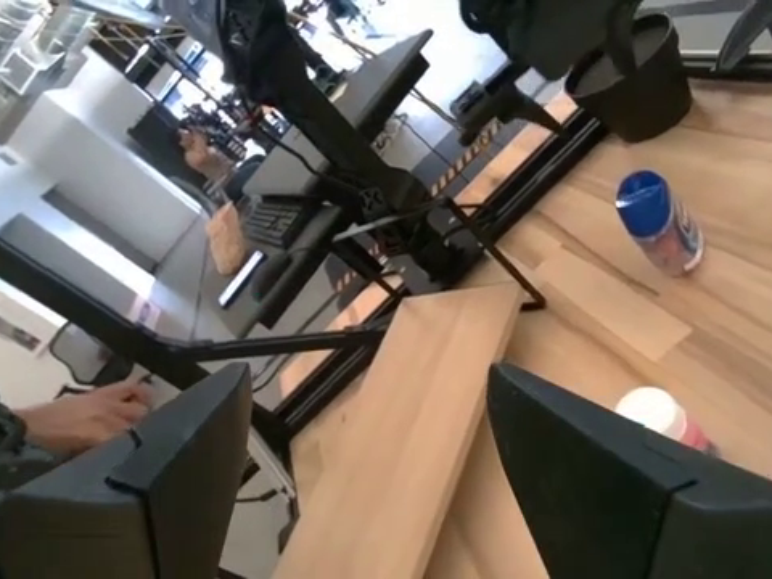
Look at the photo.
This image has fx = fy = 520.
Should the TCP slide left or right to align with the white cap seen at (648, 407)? right
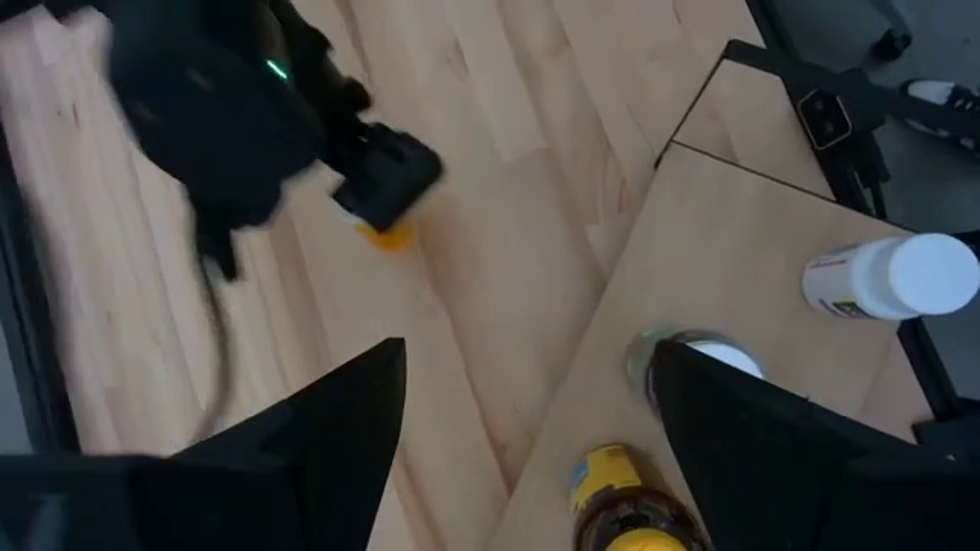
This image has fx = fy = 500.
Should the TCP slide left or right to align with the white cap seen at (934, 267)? right
